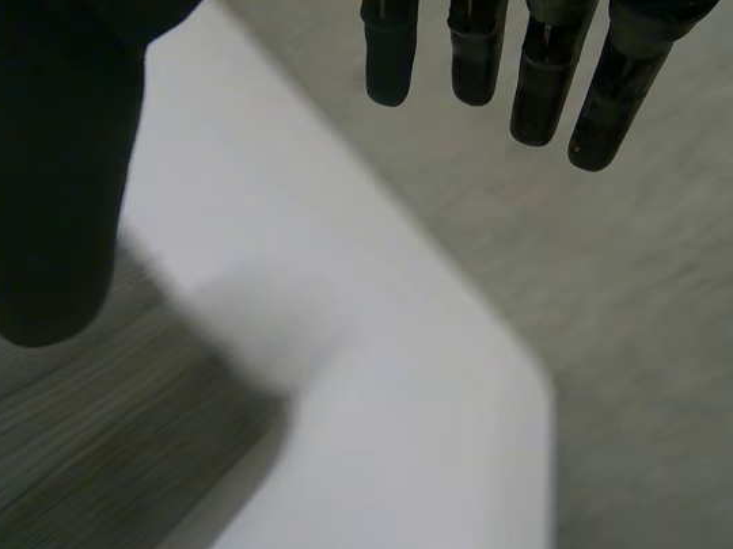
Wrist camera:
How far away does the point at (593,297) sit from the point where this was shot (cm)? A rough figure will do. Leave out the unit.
64
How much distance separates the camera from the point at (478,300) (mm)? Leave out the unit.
676
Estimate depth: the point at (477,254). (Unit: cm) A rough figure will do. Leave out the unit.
67
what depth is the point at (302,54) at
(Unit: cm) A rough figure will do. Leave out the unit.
65
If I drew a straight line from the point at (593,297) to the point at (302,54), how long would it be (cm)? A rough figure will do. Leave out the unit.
46
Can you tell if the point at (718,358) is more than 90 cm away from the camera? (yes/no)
No
